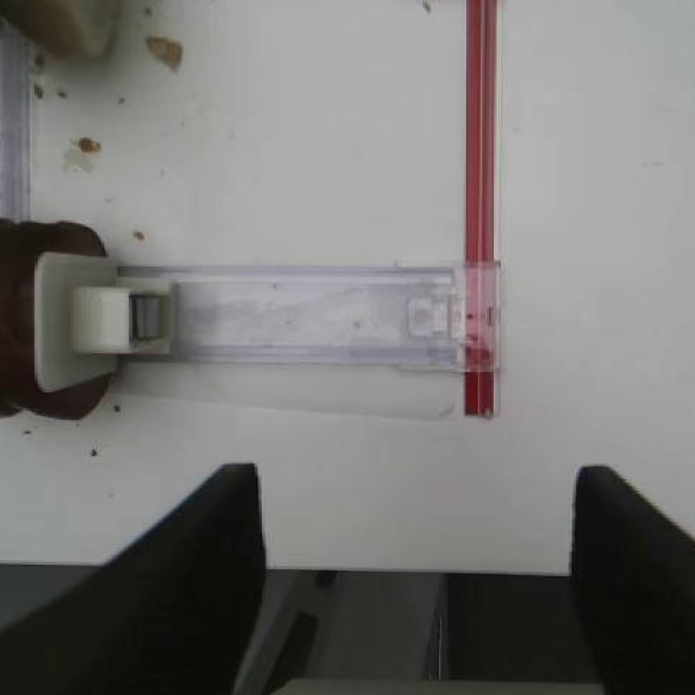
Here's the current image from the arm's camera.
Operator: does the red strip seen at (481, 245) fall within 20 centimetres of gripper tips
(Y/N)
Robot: Y
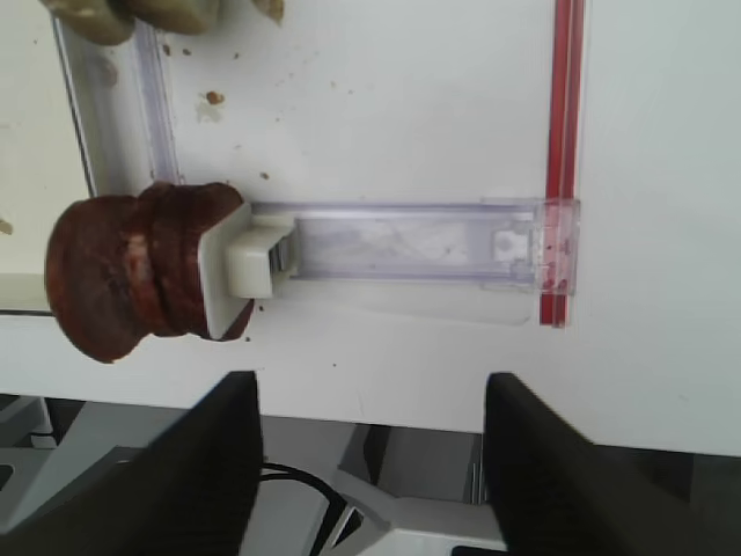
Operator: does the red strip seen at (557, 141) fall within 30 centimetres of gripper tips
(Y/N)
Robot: Y
